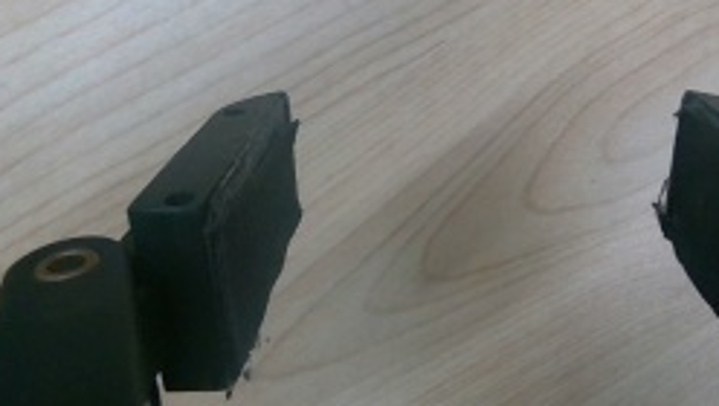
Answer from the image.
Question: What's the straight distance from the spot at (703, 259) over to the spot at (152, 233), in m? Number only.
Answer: 0.078

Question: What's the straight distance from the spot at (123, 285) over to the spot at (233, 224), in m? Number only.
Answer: 0.014

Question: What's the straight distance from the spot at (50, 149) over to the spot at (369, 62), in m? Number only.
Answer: 0.081

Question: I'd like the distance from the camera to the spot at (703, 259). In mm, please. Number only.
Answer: 92

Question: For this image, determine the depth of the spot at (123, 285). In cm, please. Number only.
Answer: 7.4

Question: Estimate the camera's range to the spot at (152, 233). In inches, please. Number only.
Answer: 3.0

